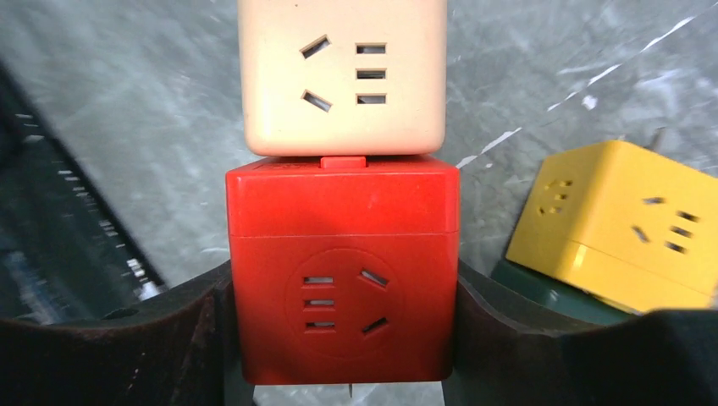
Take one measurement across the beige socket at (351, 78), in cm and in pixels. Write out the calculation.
Actual span ~ 5.4 cm
Endpoints: (241, 78), (445, 78)
Span in the image = 445 - 241 = 204 px
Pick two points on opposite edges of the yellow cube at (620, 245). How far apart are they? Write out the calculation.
Actual span ~ 5.9 cm
Endpoints: (599, 299), (658, 155)
Span in the image = sqrt((658 - 599)**2 + (299 - 155)**2) = 156 px
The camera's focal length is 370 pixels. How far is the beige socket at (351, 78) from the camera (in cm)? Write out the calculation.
Depth = focal length * actual span / span in the image = 370 * 5.4 / 204 = 9.8 cm
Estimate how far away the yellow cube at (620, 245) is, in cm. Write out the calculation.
Depth = focal length * actual span / span in the image = 370 * 5.9 / 156 = 14.0 cm
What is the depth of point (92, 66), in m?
0.20
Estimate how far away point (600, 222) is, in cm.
13.8
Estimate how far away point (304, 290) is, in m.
0.09
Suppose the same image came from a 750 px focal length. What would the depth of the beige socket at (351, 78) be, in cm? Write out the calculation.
Depth = focal length * actual span / span in the image = 750 * 5.4 / 204 = 19.9 cm
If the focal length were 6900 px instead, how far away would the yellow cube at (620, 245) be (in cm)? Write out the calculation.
Depth = focal length * actual span / span in the image = 6900 * 5.9 / 156 = 261.0 cm
